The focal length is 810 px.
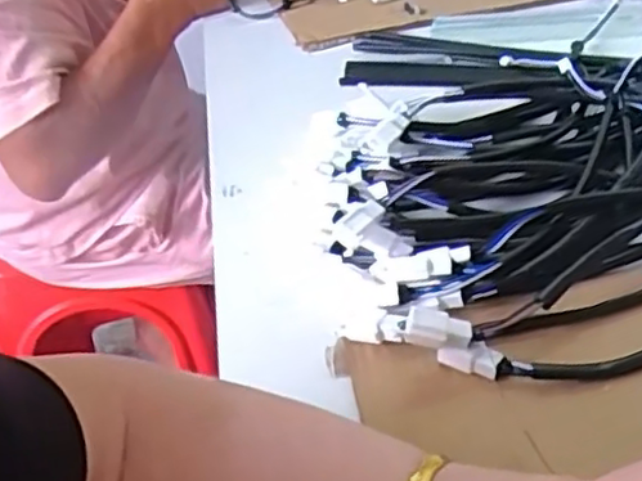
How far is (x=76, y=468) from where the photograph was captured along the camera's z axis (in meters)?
0.27

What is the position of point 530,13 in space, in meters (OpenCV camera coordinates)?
(0.210, -0.227, 0.781)

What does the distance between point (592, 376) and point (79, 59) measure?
66.5 cm

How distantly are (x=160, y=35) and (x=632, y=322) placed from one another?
607 millimetres

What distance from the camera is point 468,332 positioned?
37.7cm

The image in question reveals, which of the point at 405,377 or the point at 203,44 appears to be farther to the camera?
the point at 203,44

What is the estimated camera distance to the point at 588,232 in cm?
44.4

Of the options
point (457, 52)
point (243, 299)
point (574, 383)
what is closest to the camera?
point (574, 383)

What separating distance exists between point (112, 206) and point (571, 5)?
1.910ft

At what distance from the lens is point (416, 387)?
1.262 feet

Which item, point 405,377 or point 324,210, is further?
point 324,210

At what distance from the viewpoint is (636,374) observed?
371mm

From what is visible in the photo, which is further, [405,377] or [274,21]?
[274,21]

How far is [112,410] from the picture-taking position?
283mm

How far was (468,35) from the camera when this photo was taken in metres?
0.75

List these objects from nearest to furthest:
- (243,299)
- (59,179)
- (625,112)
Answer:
(243,299) < (625,112) < (59,179)

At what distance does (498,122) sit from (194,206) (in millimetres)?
551

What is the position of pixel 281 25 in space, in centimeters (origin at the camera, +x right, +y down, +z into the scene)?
(-4.0, -22.7, 86.0)

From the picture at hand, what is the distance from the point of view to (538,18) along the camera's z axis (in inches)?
30.13

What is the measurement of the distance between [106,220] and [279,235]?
0.57 m

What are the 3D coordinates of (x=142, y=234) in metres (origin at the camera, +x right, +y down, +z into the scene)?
(-0.213, -0.008, 1.025)

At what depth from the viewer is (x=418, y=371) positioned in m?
0.39

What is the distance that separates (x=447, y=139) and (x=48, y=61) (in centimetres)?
45.9
